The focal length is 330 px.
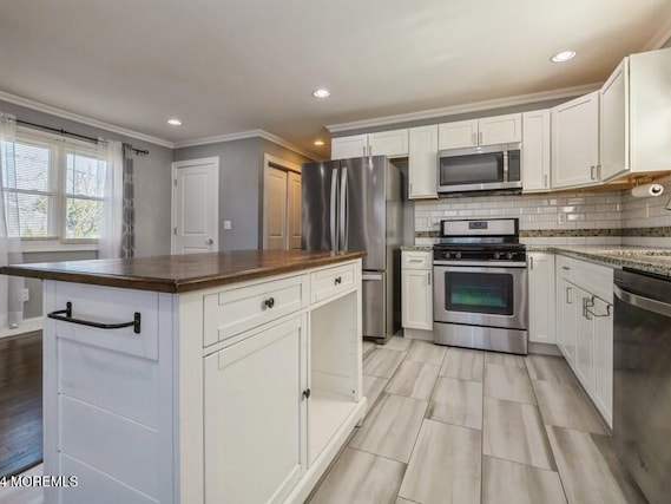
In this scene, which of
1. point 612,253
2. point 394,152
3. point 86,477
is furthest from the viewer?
point 394,152

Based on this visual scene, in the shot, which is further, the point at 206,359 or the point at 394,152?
the point at 394,152

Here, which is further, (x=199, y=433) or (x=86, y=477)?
(x=86, y=477)

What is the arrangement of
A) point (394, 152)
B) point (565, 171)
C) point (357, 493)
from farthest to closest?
1. point (394, 152)
2. point (565, 171)
3. point (357, 493)

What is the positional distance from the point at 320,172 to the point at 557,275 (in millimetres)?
2356

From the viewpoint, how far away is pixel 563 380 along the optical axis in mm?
2327

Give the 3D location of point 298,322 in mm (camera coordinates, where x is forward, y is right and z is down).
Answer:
(1261, -137, 267)

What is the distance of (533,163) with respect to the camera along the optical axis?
9.86ft

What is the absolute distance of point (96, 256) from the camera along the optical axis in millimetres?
4156

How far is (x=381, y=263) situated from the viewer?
325 cm

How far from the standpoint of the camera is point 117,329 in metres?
0.86

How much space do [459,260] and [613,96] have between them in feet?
5.14

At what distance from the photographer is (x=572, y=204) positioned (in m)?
3.14

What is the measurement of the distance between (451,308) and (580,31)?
226 cm

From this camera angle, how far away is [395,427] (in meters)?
1.77

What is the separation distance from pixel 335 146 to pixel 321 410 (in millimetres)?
2897

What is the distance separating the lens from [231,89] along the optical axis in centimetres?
314

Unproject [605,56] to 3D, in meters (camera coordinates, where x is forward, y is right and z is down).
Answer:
(2.52, 2.07, -1.50)

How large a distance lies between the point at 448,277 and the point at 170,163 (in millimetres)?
4270

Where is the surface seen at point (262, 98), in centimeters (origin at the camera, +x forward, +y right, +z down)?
(335, -73, -153)

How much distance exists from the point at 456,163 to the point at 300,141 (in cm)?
243

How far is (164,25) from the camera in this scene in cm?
221

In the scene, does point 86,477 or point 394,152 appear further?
point 394,152
